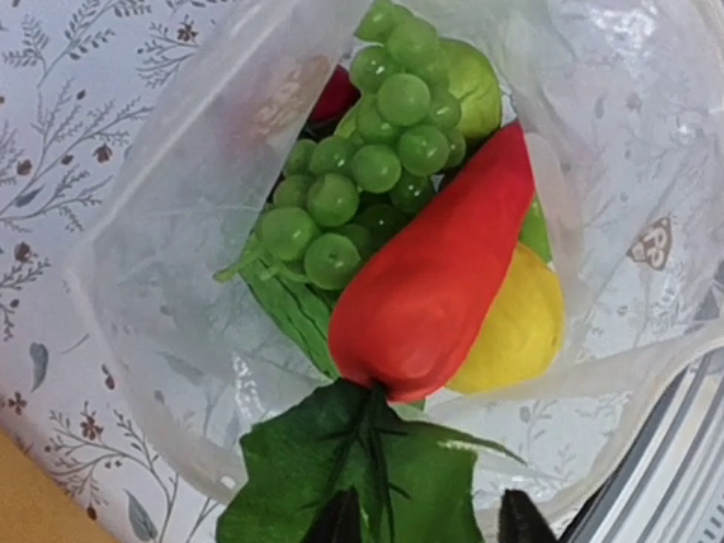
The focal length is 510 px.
distance from camera to the lemon at pixel (521, 334)?
around 20.7cm
In the photo, does the lemon at pixel (521, 334) appear to the left of the hand? Return a boolean.
false
